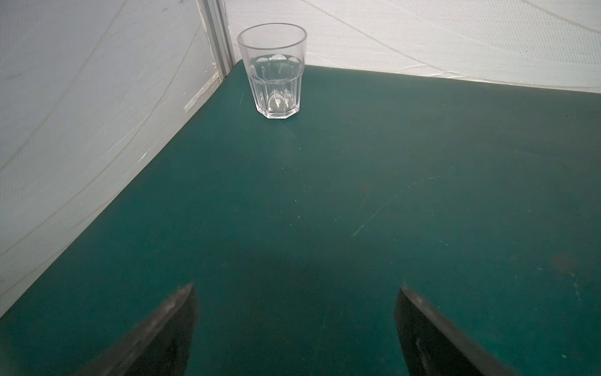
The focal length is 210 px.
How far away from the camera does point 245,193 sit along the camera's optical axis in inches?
8.52

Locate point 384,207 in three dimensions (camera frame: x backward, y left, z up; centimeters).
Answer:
(-20.1, -8.3, -2.2)

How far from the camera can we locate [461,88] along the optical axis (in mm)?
331

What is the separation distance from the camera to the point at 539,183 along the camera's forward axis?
213 millimetres

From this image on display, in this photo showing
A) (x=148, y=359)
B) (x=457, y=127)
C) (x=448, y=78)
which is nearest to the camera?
(x=148, y=359)

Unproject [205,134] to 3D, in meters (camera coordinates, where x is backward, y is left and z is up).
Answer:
(-0.279, 0.123, 0.060)

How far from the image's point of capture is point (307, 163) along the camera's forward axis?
0.240m

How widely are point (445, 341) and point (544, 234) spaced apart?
7.91 inches

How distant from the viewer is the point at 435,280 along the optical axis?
0.526ft

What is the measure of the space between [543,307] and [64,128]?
0.448 m

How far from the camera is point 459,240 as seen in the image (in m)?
0.179

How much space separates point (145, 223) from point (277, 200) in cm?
12.7

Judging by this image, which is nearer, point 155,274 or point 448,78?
point 155,274

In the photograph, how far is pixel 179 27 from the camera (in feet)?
1.066

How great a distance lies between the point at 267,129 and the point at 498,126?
0.983 feet

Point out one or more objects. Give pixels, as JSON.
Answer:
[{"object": "clear drinking glass", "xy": [272, 71]}]

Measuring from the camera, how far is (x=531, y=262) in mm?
166

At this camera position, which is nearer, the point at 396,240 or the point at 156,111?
the point at 396,240
